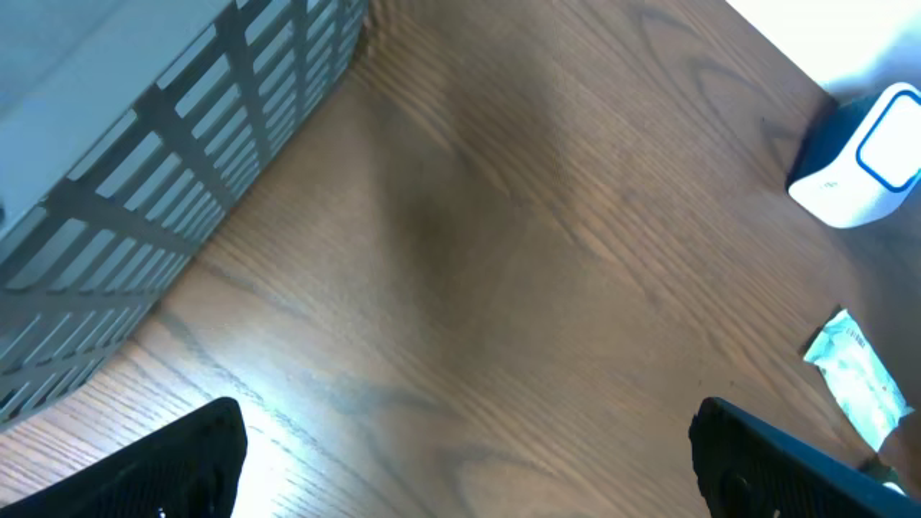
Q1. Operator check: the grey slatted basket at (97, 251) left or right of TCP?
A1. left

